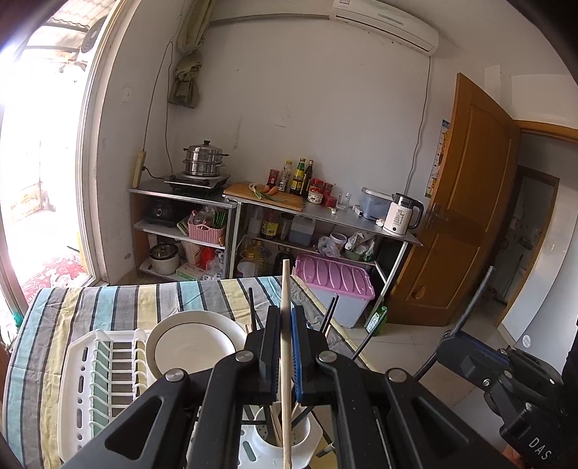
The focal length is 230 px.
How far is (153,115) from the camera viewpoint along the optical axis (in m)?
1.12

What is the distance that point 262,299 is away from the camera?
51.3 centimetres

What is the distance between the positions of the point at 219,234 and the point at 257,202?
302 millimetres

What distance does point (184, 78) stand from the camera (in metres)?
1.20

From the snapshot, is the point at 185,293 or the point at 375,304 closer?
the point at 185,293

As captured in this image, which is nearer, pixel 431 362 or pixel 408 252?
pixel 431 362

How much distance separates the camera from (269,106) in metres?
1.42

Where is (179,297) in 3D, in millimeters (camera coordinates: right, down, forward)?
(-242, 134, 438)

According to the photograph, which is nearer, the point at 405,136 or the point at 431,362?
the point at 431,362

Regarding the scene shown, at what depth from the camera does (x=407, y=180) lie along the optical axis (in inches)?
60.24

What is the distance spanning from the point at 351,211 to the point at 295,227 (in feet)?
1.31

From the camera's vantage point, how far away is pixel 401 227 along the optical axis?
3.922ft

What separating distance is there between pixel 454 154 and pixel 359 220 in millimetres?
796

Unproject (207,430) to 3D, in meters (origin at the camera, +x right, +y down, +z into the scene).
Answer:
(-0.022, 0.052, 0.040)

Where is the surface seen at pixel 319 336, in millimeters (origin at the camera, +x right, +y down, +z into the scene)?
(13, 43, 88)

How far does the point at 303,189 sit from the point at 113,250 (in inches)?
52.68

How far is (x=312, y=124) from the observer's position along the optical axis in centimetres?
144.2

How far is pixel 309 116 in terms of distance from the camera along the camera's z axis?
4.681 feet

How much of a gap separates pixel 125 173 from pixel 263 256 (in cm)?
113.1

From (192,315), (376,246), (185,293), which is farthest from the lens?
(376,246)

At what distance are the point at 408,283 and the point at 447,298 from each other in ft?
1.68

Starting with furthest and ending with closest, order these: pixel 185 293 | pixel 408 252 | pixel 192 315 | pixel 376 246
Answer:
pixel 376 246 > pixel 408 252 > pixel 185 293 > pixel 192 315

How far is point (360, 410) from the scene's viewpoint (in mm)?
48
